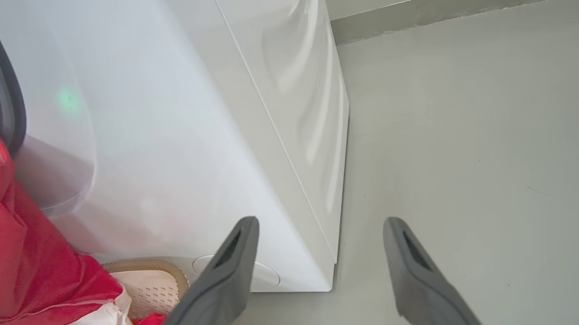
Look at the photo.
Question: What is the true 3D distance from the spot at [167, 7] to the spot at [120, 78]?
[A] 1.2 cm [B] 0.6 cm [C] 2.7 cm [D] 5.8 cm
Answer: [D] 5.8 cm

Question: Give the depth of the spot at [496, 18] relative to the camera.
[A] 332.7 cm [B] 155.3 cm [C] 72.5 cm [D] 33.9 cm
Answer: [C] 72.5 cm

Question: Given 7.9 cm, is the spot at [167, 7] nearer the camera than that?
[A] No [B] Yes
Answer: [A] No

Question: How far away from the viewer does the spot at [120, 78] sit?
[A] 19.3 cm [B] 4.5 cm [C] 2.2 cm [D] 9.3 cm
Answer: [A] 19.3 cm

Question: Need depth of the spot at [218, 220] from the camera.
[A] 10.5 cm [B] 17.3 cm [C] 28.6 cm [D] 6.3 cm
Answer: [C] 28.6 cm

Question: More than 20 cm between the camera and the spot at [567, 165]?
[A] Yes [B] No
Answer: [A] Yes

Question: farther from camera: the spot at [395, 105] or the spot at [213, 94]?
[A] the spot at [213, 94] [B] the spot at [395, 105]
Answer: [B] the spot at [395, 105]

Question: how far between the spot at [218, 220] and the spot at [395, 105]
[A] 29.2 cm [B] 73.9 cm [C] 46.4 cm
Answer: [C] 46.4 cm

